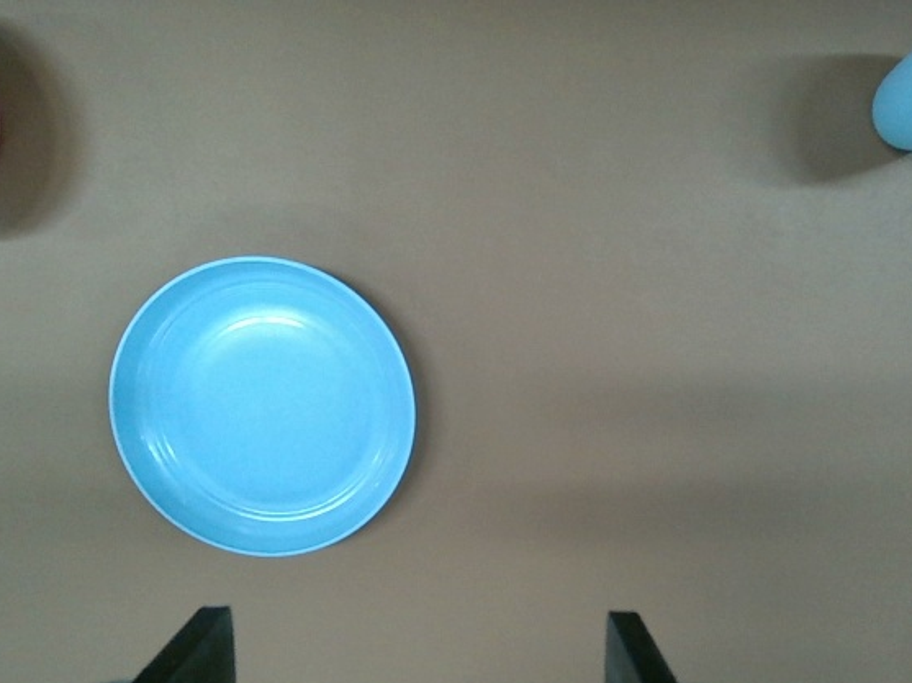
The blue plate at (264, 402) would fall on which page of a book spread, left or right, if the image is printed mirrored?
right
Could the gripper sweep through the whole right half of the photo and hit the blue plate at (264, 402)?
no
